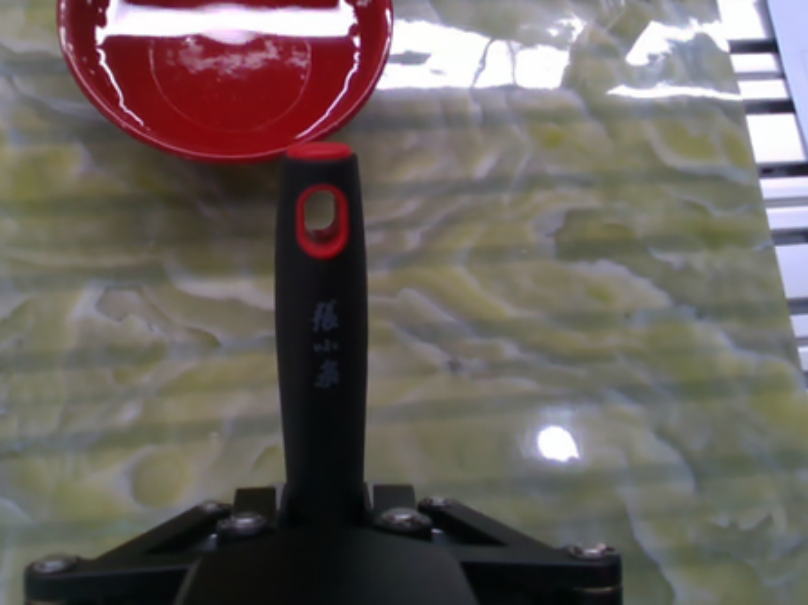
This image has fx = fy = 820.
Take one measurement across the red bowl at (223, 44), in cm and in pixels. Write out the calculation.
Physical span ≈ 15.3 cm
Opposite edges: (66, 57), (384, 57)
Span in pixels = 384 − 66 = 318 px
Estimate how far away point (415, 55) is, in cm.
46.8
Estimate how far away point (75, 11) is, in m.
0.403
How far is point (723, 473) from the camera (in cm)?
41.9
